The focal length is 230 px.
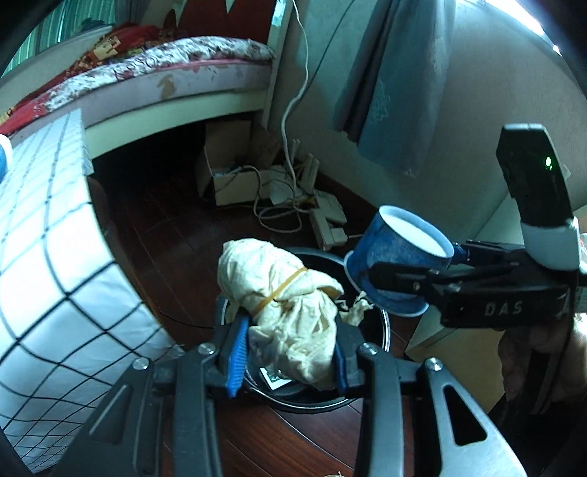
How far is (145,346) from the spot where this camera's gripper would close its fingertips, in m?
0.115

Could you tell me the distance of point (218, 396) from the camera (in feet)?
0.202

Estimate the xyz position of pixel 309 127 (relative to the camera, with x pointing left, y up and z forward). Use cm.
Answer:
(-8.8, 47.8, 78.1)

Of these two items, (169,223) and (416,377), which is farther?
(169,223)

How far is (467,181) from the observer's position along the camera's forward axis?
0.483 metres

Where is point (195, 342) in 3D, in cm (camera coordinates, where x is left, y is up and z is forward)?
(20.5, -20.7, 44.9)

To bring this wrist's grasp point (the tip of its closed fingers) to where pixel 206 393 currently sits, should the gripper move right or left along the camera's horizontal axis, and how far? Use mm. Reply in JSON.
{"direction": "left", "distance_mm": 24}

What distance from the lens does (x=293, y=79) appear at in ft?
2.238

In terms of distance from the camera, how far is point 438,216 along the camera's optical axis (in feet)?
1.992

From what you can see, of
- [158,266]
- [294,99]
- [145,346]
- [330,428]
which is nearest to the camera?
[145,346]

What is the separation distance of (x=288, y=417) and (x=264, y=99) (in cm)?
104.0

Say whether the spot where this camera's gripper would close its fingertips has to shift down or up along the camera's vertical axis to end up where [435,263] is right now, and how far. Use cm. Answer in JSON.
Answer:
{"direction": "up", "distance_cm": 2.7}

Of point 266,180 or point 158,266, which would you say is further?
point 266,180

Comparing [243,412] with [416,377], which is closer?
[416,377]

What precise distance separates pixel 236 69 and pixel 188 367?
836 mm

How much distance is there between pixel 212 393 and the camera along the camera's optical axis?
0.201ft

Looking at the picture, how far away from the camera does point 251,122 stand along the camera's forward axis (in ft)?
2.746

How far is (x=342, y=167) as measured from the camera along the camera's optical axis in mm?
783

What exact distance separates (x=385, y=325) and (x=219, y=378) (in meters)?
0.274

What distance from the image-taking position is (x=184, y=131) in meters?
0.793

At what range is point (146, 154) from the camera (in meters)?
0.800

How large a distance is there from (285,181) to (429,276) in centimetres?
72.9

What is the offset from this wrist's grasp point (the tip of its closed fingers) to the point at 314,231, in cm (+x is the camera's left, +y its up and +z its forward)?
(-8.8, 9.6, 57.0)

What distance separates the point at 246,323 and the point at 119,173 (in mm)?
1041

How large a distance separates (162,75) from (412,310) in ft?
2.419

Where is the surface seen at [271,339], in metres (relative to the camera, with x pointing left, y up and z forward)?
(0.006, -0.037, 0.089)

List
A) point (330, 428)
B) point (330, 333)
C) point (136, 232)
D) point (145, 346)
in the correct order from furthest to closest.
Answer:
point (136, 232) > point (330, 428) > point (145, 346) > point (330, 333)
